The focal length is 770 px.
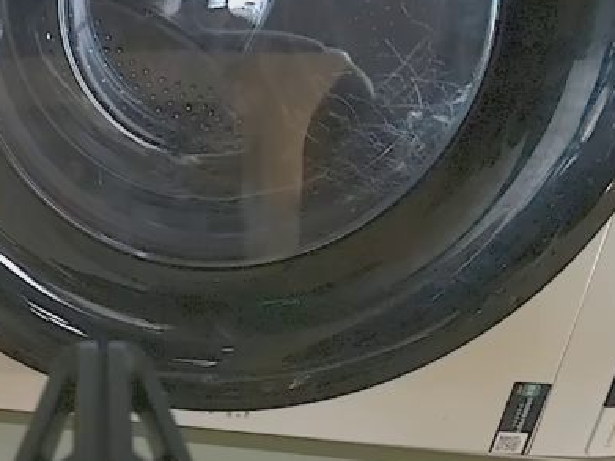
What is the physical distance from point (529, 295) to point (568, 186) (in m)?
0.064

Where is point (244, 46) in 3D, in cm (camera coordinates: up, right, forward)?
(10.9, -3.8, 46.6)

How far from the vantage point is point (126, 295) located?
488 millimetres

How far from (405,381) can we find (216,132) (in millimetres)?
210

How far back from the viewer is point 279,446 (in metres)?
0.573

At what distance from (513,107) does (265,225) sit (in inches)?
6.15

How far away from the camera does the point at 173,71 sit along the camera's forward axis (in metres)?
0.470

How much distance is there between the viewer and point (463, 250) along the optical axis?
48.1 centimetres

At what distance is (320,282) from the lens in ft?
1.632

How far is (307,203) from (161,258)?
0.100 metres

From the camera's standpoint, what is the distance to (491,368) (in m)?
0.543

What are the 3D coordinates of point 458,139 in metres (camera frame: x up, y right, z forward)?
(0.052, 0.083, 0.481)

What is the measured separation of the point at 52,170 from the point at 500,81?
27.0 cm

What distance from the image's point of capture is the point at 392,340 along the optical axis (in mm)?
494

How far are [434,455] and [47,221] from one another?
1.044 feet

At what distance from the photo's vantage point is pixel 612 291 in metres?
0.523

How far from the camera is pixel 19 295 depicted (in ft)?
1.543

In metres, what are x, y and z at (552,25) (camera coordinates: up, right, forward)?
(0.104, 0.122, 0.440)
